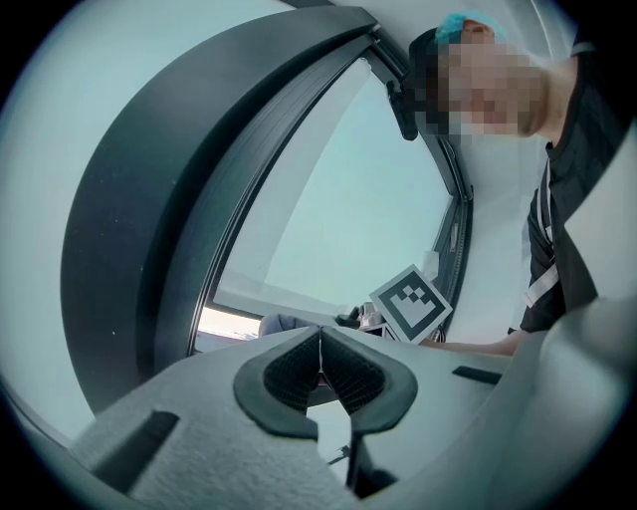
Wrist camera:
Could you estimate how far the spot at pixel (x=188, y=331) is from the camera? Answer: 9.3 cm.
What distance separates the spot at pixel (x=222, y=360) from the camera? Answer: 5.8 cm.
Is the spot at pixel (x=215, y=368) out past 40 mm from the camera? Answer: Yes.
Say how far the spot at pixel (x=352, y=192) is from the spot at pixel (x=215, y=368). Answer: 40.0 cm.
